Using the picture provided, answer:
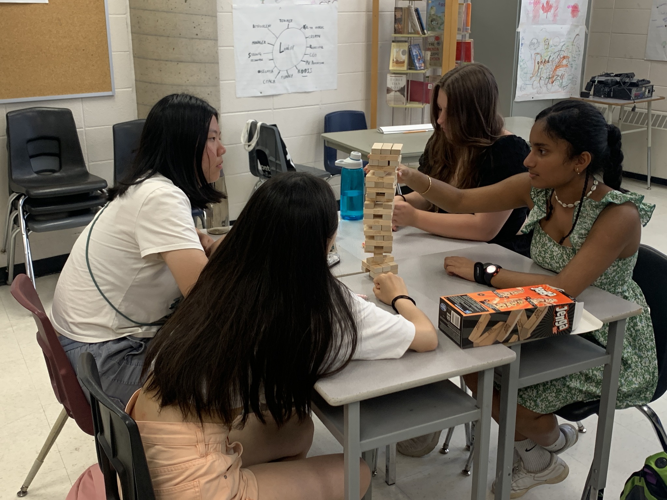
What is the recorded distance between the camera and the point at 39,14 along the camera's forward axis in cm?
353

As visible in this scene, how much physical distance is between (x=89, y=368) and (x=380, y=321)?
2.05 ft

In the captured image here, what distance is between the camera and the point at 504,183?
2.13 meters

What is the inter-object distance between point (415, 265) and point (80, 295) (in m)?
0.98

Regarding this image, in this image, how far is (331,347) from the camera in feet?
4.35

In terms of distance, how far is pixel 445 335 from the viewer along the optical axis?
1.53m

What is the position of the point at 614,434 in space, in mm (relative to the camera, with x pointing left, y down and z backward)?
(-1025, 674, -2340)

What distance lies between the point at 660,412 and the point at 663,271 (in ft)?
3.07

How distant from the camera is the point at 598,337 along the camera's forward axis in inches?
71.3

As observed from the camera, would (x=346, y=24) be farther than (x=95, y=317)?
Yes

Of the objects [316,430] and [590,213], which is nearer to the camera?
[590,213]

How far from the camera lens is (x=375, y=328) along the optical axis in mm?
1389

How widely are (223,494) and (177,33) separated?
306 cm

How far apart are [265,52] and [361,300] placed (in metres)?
3.39

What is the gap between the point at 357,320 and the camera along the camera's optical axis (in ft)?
4.49

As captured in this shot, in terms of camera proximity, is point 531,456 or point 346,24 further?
point 346,24

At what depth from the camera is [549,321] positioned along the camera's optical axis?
1.49 metres

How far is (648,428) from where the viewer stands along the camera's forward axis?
2.38m

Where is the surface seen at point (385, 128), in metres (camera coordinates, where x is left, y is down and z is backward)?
(-0.34, -0.80, -4.22)

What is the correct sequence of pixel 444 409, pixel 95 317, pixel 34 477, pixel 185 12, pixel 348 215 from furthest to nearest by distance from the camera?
pixel 185 12 → pixel 348 215 → pixel 34 477 → pixel 95 317 → pixel 444 409

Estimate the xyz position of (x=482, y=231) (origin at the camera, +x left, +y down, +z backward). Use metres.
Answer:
(-0.52, -0.07, -2.24)

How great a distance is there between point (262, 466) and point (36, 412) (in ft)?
4.67

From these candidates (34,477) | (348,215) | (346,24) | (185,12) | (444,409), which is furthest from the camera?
(346,24)
